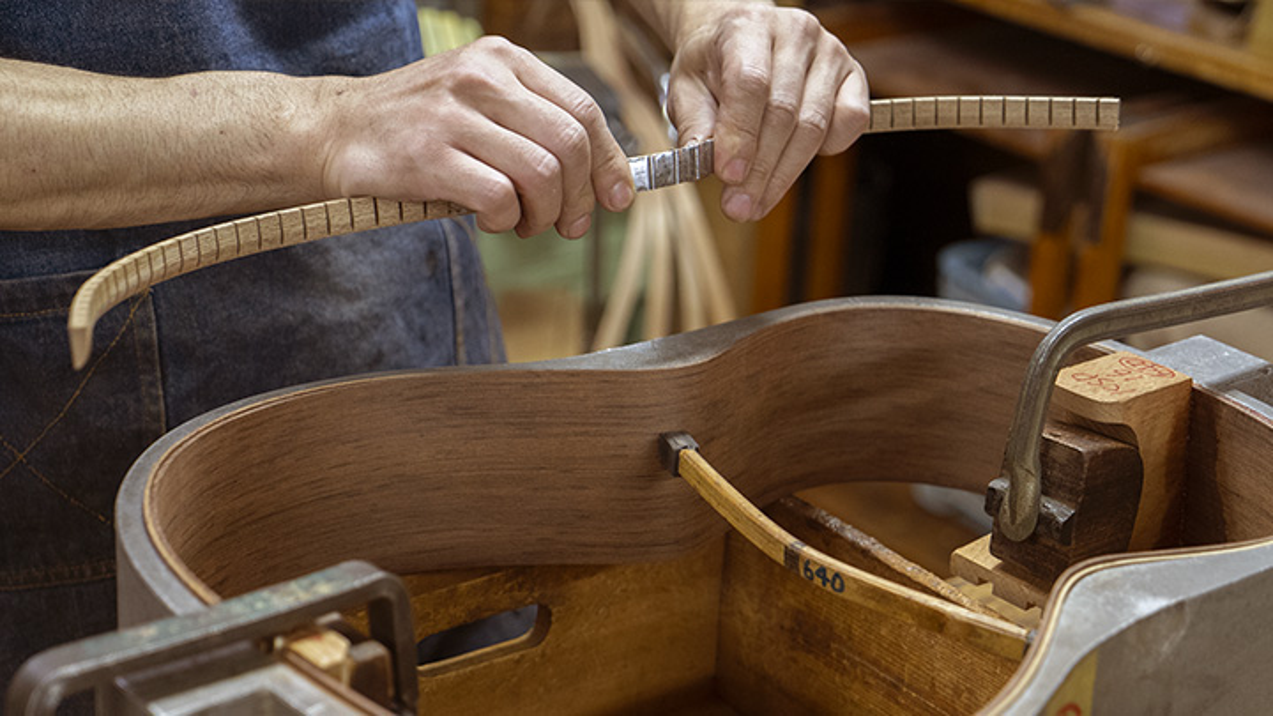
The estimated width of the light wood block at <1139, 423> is 6.0 cm.
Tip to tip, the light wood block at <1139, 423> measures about 10.0 cm.
